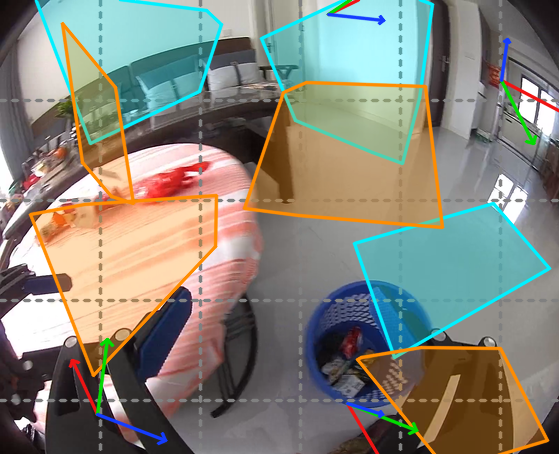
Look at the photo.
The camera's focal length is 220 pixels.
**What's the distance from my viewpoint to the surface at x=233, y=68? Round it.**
Estimated at 161 cm.

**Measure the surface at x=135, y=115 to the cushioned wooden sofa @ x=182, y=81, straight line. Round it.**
Roughly 128 cm.

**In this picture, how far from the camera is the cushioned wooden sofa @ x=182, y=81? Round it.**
About 148 cm.

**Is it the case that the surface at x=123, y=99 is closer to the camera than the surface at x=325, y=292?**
No.

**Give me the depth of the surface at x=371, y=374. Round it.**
Approximately 40 cm.

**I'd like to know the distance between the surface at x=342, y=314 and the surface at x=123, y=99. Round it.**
237 cm

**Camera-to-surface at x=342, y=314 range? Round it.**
Roughly 47 cm.

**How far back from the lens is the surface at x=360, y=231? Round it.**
Estimated at 86 cm.

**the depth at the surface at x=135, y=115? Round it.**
It's about 64 cm away.

